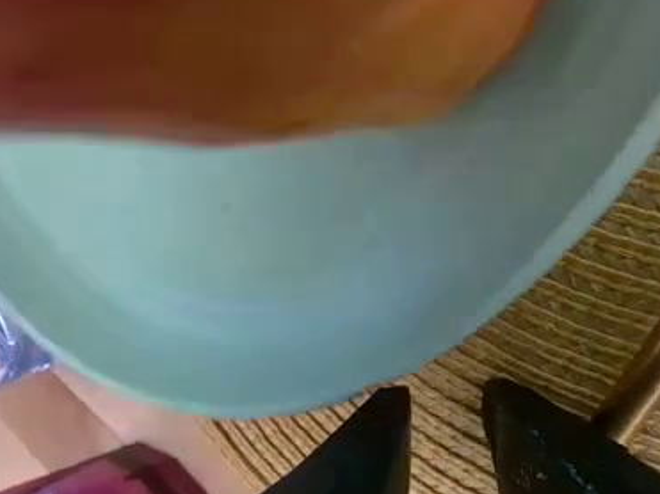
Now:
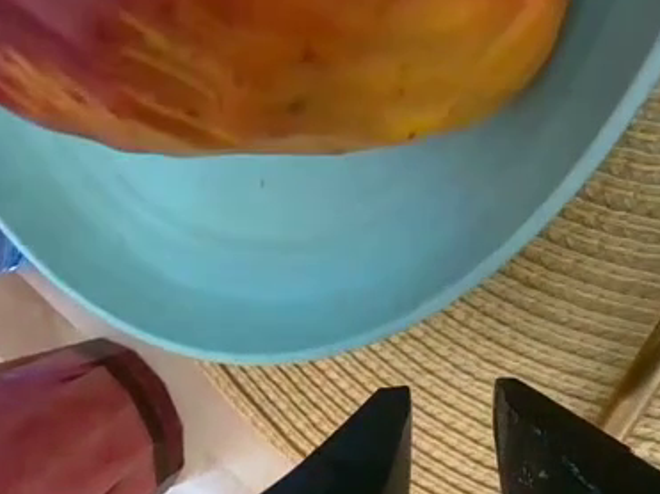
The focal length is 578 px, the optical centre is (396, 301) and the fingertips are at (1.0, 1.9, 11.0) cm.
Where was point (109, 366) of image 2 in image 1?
[145, 480]
